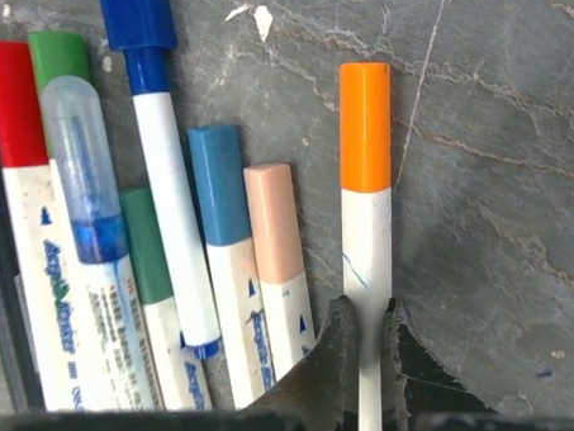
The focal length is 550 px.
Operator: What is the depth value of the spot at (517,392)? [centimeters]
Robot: 15
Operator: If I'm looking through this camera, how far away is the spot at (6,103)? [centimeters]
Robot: 15
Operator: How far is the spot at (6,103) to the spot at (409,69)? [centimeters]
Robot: 10
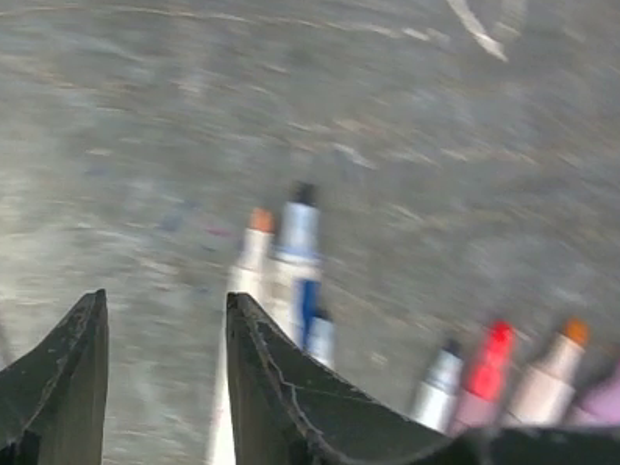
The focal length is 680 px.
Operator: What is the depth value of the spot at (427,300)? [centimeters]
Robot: 24
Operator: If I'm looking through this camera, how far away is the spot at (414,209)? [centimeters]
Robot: 24
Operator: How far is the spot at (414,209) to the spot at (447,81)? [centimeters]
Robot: 4
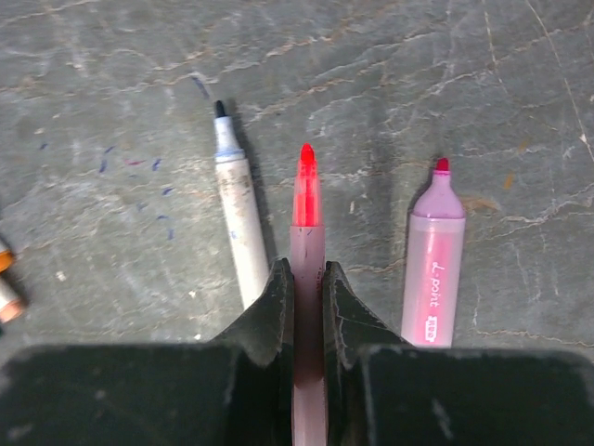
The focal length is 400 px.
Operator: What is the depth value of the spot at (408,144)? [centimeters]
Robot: 18
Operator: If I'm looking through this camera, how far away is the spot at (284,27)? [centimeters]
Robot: 17
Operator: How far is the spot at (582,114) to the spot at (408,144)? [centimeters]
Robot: 7
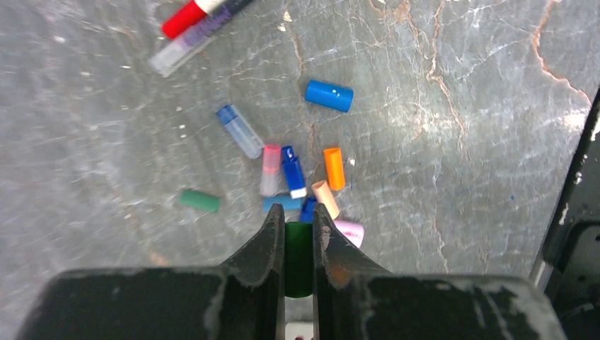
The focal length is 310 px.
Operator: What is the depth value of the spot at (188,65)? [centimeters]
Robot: 21
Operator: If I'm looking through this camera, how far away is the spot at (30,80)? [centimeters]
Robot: 23
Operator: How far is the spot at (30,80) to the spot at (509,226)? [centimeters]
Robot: 39
